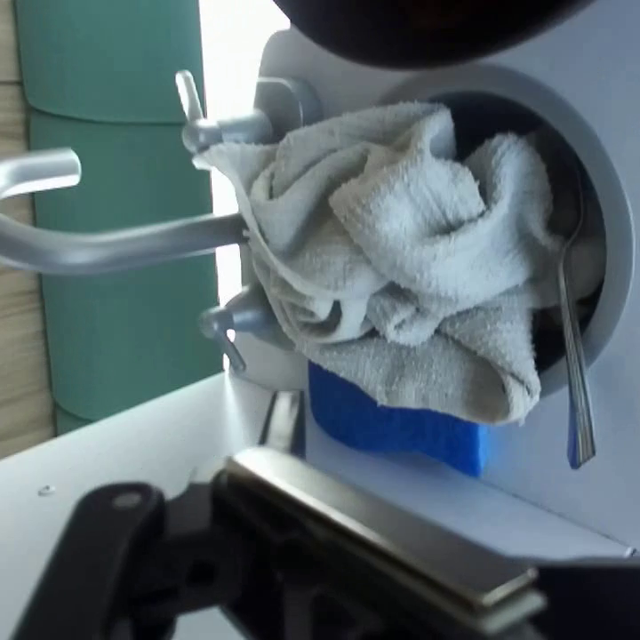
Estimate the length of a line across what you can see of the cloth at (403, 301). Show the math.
Real span ≈ 14.3 cm
Opposite edges: (358, 112), (429, 408)
Span in pixels = √((429 - 358)² + (408 - 112)²) = 304 px
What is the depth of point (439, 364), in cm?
31.2
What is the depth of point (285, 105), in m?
0.341
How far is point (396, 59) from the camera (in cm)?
25.0
